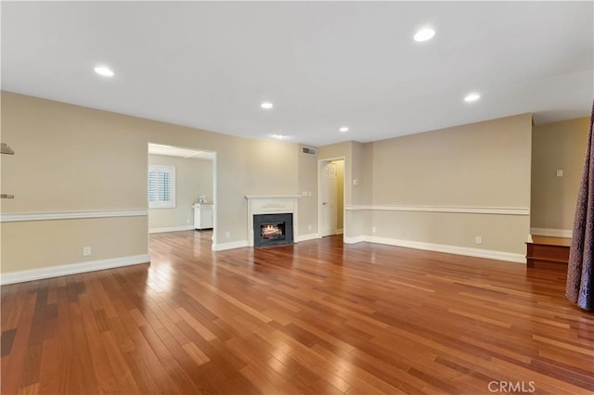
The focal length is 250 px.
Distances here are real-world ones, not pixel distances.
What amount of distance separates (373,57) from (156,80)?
2437 millimetres

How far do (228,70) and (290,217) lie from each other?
4100 millimetres

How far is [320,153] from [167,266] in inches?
181

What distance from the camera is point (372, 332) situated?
2.10 metres

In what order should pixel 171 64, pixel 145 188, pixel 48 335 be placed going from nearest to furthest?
pixel 48 335 < pixel 171 64 < pixel 145 188

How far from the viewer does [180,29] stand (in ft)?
6.64

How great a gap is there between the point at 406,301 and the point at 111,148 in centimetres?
482

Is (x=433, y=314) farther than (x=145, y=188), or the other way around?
(x=145, y=188)

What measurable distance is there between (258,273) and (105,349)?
6.76 ft

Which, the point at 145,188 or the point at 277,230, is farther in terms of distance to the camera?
the point at 277,230

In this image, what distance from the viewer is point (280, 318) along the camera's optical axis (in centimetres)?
235

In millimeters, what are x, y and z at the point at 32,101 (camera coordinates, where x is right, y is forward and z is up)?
(-3640, 3436, 1324)

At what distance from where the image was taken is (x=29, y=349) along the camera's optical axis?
1.85 metres

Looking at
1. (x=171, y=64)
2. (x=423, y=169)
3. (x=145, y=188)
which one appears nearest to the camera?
(x=171, y=64)

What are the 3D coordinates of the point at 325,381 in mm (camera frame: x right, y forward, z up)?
(175, 1537, -1136)

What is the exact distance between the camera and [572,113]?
4262mm

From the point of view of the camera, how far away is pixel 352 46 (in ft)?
7.44

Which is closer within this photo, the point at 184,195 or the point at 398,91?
the point at 398,91

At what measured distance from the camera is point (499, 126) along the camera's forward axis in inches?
177

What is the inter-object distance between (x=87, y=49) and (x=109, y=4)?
82 cm

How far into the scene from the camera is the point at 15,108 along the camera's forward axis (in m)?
3.32

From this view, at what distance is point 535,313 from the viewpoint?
95.1 inches

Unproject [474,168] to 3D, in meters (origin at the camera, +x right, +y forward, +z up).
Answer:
(3.43, 4.81, 0.56)
